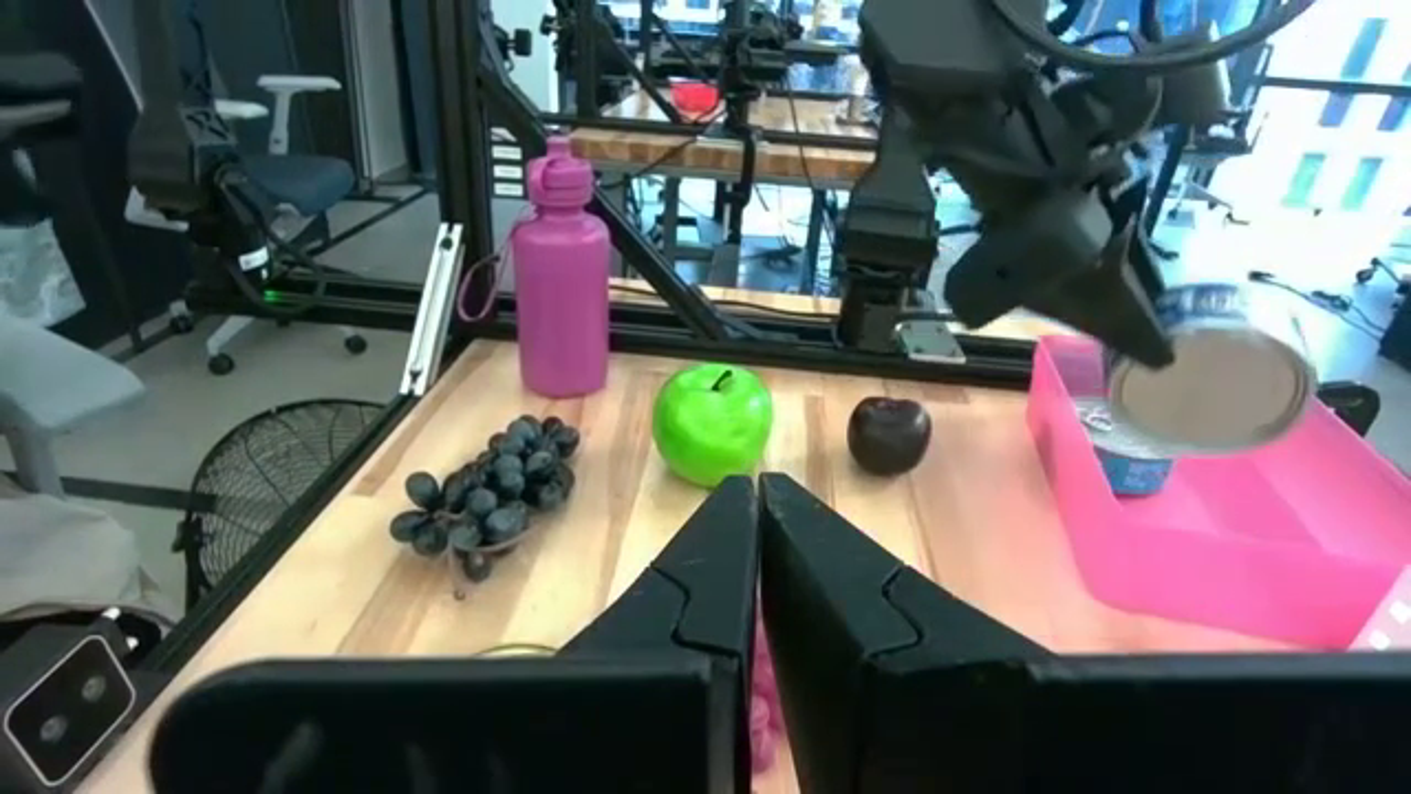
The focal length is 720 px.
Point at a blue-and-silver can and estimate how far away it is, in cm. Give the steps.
Position in the image: (1218, 404)
Endpoints: (1210, 285), (1210, 453)
Apparent size = 453 - 285 = 168 px
True size ≈ 7.9 cm
Depth = focal length × true size / apparent size = 720 × 7.9 / 168 = 33.9 cm
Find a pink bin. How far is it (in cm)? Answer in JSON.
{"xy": [1262, 552], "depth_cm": 36.6}
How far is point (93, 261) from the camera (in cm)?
209.9
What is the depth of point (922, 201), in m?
0.56
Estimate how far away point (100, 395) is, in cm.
71.4
